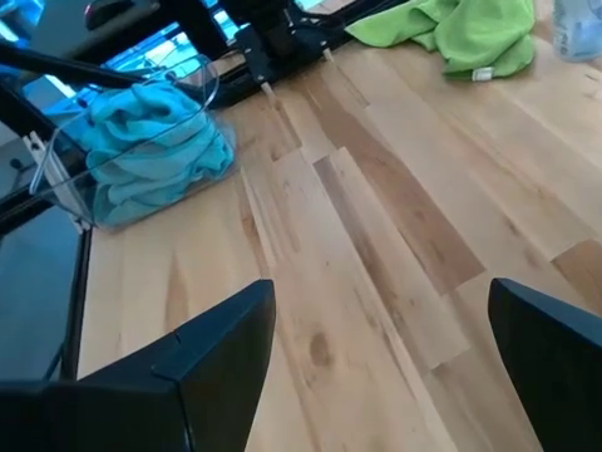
Query: If we only count the gripper's forward direction, how far is the cloth at (156,145) from the fingertips (millimetres)? Reply in plain English.
Result: The fingertips would come level with the cloth at (156,145) after a forward move of 376mm.
Query: Lateral offset direction of the cloth at (156,145) relative to the TCP: left or right? Reply in plain English.
Result: With respect to the fingers, the cloth at (156,145) is located on the left.
